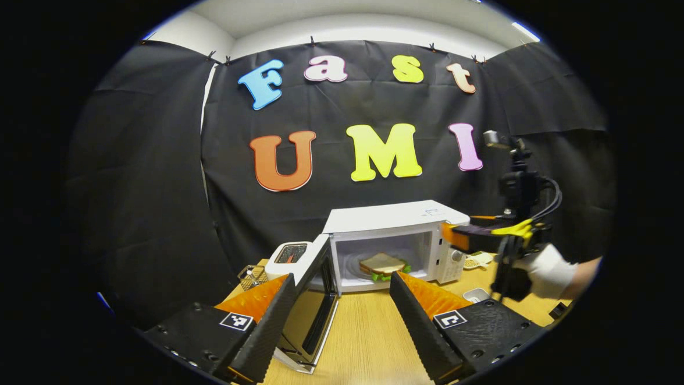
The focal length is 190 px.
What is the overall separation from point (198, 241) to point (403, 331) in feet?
2.73

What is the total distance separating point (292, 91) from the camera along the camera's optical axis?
2.445 feet

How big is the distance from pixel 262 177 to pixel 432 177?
76.9 centimetres

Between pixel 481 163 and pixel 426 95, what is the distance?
50.2cm

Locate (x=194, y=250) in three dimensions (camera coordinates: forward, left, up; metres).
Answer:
(0.572, 0.632, -0.272)

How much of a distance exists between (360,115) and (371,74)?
288 millimetres

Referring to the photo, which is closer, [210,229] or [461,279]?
[461,279]

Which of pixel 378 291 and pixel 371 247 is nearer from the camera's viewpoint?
pixel 378 291

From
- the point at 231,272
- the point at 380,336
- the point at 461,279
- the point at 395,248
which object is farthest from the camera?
the point at 231,272

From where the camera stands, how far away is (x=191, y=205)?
1.947 ft

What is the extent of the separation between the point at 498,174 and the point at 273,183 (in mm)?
1132

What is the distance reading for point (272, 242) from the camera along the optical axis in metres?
0.76

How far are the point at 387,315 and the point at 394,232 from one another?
0.24m

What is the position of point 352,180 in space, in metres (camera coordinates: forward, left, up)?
(0.802, -0.046, 0.057)

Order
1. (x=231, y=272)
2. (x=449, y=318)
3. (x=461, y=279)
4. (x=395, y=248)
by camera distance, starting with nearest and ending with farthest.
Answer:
(x=449, y=318), (x=461, y=279), (x=395, y=248), (x=231, y=272)

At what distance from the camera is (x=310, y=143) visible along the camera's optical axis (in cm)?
77.1

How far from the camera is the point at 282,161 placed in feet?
2.50

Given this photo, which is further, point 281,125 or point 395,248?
point 281,125

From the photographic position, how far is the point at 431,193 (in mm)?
800

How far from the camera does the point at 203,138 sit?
2.193 feet

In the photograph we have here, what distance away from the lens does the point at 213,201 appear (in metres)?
0.70

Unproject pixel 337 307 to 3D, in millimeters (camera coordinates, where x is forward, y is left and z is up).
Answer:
(396, 15, -336)

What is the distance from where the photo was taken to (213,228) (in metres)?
0.69
